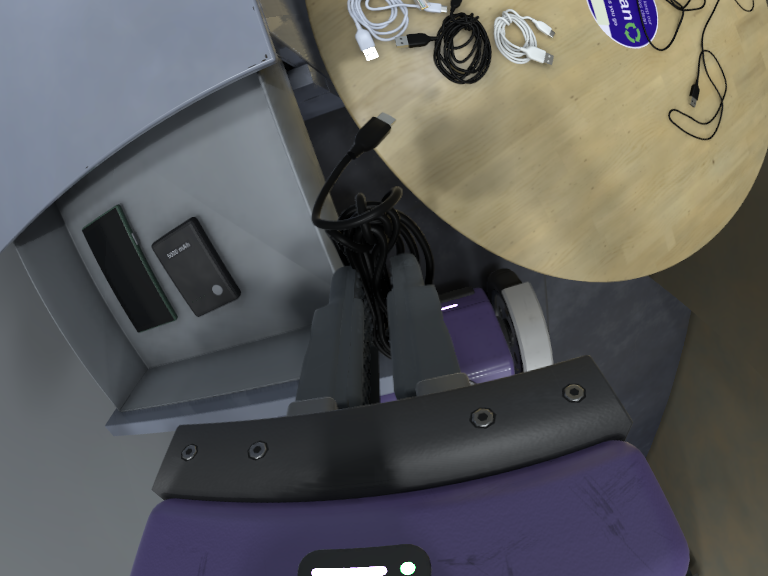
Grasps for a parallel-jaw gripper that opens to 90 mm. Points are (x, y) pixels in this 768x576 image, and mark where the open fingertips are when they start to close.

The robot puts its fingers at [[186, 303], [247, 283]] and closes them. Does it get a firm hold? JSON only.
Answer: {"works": true}

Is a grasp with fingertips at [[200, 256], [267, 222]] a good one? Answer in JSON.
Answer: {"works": false, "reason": "finger_hits_object"}

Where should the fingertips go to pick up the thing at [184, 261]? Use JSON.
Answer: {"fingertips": [[172, 286], [232, 253]]}

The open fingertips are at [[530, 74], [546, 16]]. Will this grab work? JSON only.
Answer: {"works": true}

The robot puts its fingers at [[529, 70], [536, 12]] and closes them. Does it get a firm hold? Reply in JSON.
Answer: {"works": true}

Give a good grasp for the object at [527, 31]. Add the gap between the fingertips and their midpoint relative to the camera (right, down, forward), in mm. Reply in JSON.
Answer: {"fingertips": [[513, 71], [529, 5]], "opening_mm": 87, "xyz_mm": [150, -272, 298]}

